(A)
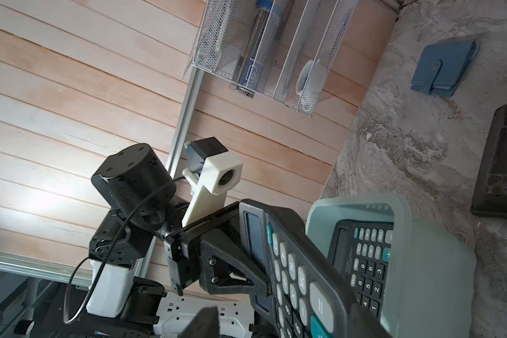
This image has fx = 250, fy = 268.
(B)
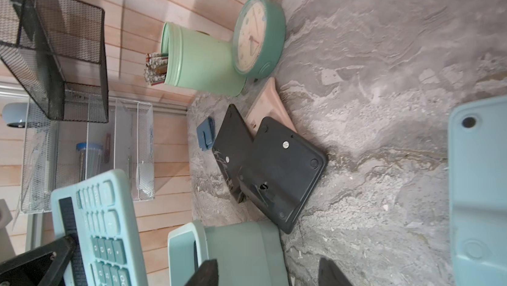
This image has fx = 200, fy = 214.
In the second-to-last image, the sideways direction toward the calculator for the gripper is right.
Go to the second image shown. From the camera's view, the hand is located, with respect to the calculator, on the right.
